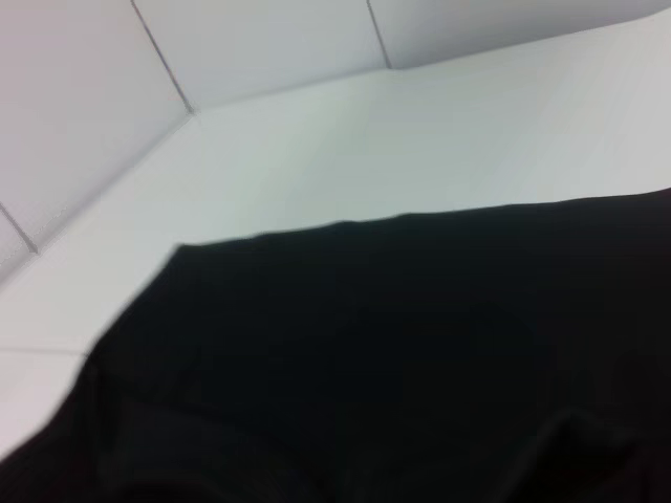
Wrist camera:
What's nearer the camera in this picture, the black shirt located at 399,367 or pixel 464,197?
black shirt located at 399,367
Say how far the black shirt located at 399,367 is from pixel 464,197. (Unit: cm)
21.6
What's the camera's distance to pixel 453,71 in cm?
87.2
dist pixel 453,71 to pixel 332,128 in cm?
18.2
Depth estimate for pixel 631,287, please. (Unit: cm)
42.7
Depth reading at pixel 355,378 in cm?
45.5
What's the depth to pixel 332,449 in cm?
41.0
